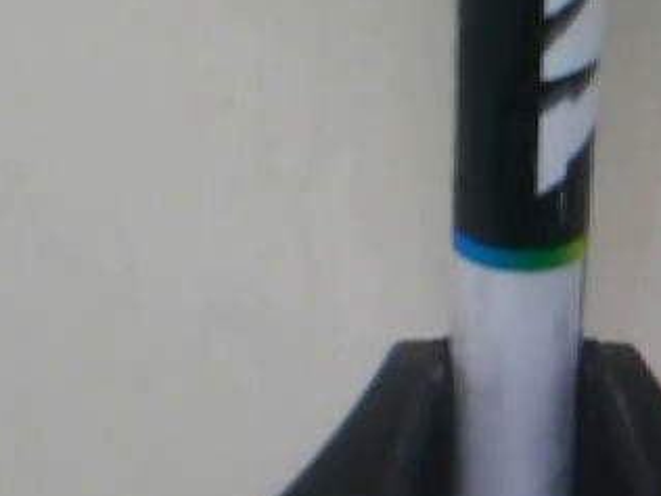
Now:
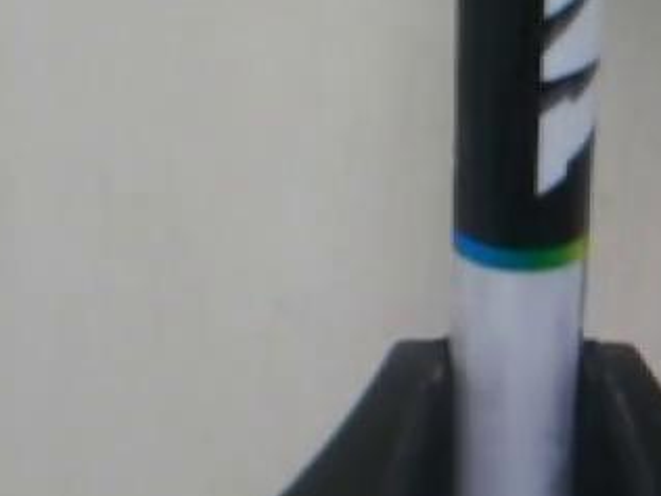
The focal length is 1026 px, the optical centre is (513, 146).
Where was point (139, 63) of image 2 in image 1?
[46, 111]
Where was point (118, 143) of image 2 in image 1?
[34, 192]
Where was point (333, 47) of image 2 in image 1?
[232, 80]
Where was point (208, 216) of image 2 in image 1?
[128, 260]
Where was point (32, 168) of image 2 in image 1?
out of view
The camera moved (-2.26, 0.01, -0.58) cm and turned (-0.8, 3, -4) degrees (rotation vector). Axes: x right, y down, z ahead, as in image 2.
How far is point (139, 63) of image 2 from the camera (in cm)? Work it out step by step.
Same point in image 1: (46, 111)
Lens distortion: small
Without the rotation = (46, 111) rotated by (0.8, -3, 4) degrees = (-17, 60)
Disparity in x = -17 - 139 = -156 px
Pixels from centre = -17 - 513 = -530 px
Depth = (focal length * move right - pixels from centre * move ahead) / disparity = (1026 * (-2.26) - (-530) * (-0.58)) / (-156) = (-2318.76 - 307.4) / (-156) = -2626.16 / (-156) = 16.8 cm
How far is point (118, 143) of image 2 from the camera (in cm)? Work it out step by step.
Same point in image 1: (34, 192)
Lens distortion: small
Without the rotation = (34, 192) rotated by (0.8, -3, 4) degrees = (-35, 142)
Disparity in x = -35 - 118 = -153 px
Pixels from centre = -35 - 513 = -548 px
Depth = (focal length * move right - pixels from centre * move ahead) / disparity = (1026 * (-2.26) - (-548) * (-0.58)) / (-153) = (-2318.76 - 317.84) / (-153) = -2636.6 / (-153) = 17.2 cm
